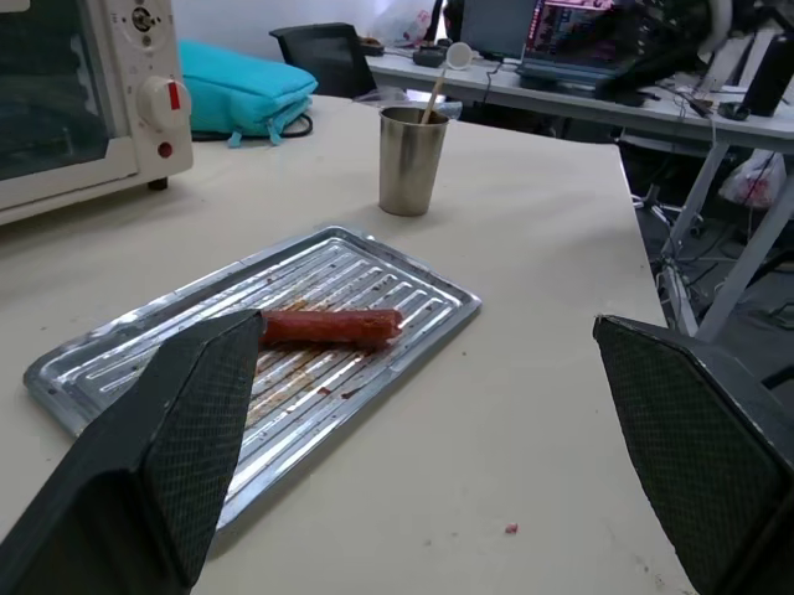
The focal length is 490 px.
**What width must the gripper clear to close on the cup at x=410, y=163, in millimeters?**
54 millimeters.

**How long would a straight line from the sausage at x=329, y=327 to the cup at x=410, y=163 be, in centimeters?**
20.5 centimeters.

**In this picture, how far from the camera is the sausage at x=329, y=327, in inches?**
11.1 inches.

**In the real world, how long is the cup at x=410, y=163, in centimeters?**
10.0 centimeters.

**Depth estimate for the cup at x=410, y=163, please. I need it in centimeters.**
42.7 centimeters.

